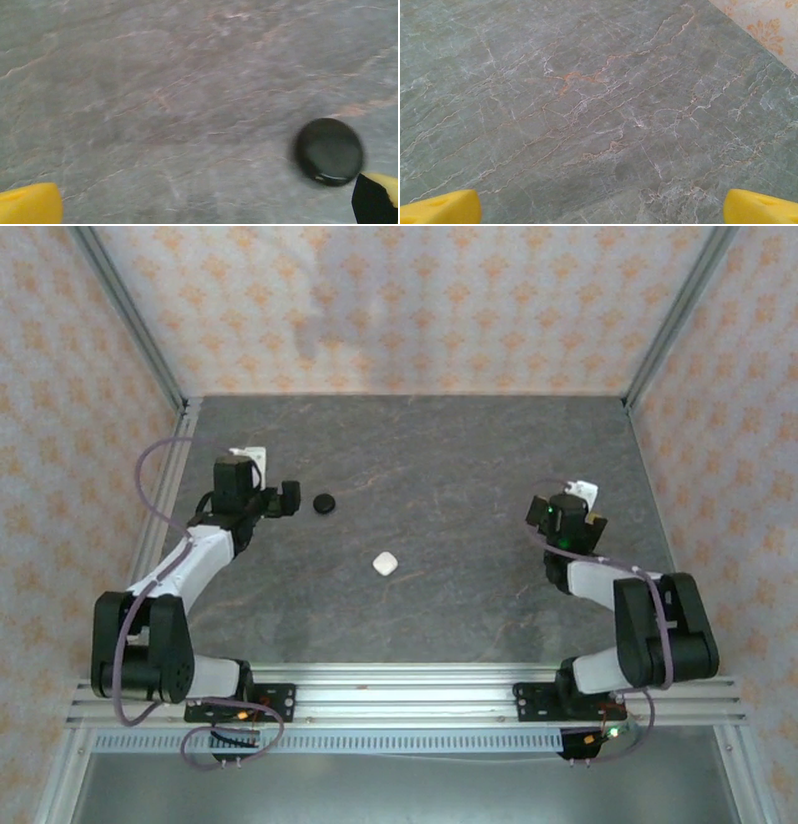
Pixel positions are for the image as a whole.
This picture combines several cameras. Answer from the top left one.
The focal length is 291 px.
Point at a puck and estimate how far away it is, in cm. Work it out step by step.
Position in the image: (329, 151)
Endpoints: (315, 180), (344, 123)
Apparent span = √((344 - 315)² + (180 - 123)²) = 64 px
Actual span ≈ 4.7 cm
Depth = focal length · actual span / apparent span = 291 · 4.7 / 64 = 21.4 cm
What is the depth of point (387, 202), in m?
0.079
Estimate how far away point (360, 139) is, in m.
0.226
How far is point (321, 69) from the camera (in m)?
0.250
